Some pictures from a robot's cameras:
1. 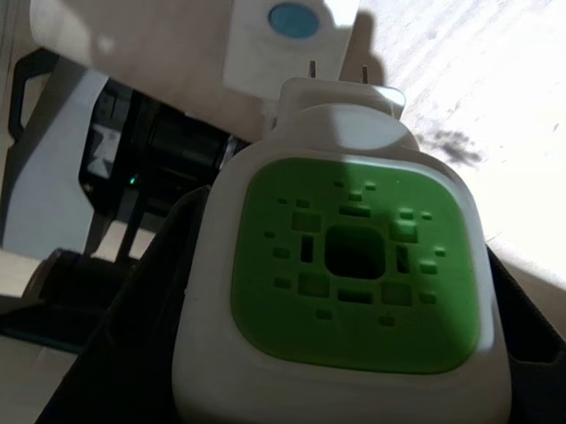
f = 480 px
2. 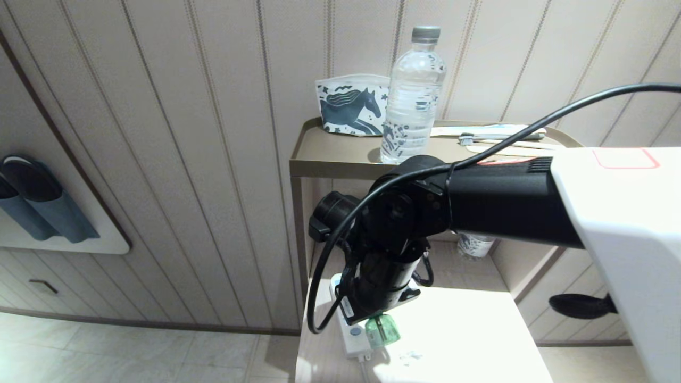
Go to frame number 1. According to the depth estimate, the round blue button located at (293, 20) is 21.6 centimeters from the camera.
